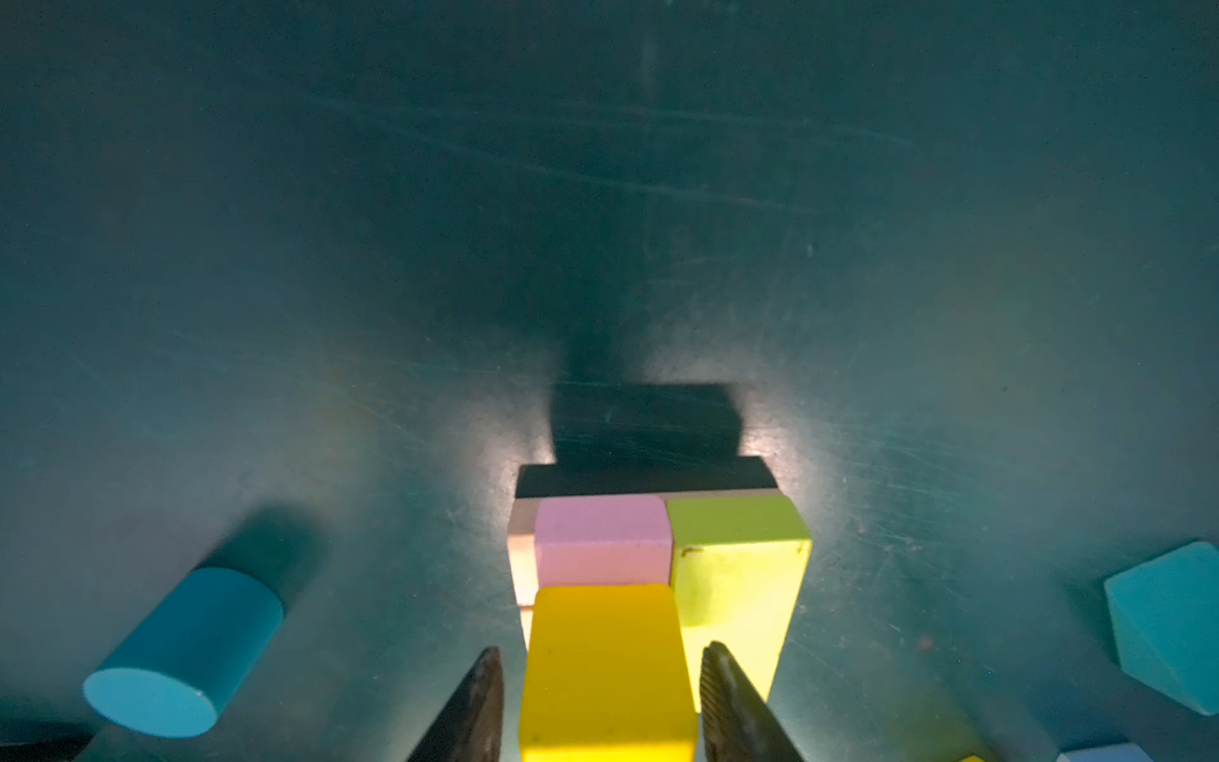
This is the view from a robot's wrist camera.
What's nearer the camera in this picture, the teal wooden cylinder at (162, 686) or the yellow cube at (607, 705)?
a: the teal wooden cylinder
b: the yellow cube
b
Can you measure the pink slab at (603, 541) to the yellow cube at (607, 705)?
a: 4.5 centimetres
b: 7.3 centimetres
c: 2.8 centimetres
c
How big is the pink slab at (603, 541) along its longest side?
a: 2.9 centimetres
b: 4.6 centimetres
a
